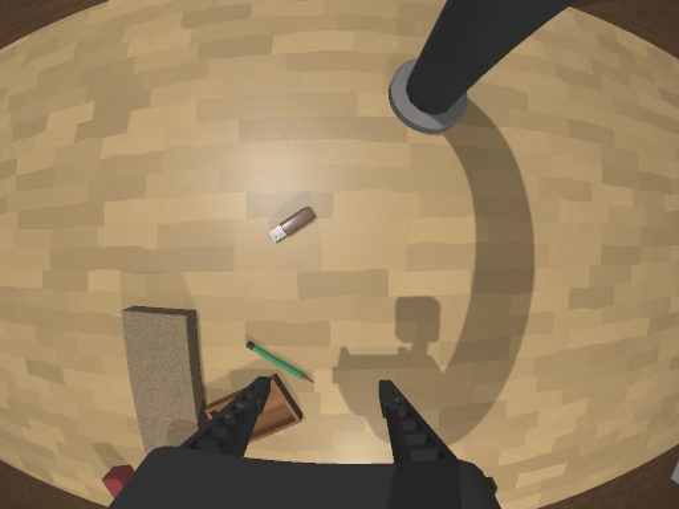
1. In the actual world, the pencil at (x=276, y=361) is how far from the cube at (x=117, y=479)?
about 12.2 in
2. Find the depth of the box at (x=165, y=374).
about 13.2 in
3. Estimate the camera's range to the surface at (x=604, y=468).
about 15.6 in
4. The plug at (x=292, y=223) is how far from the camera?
about 13.7 in
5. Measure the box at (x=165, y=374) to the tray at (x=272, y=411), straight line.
about 5.2 in
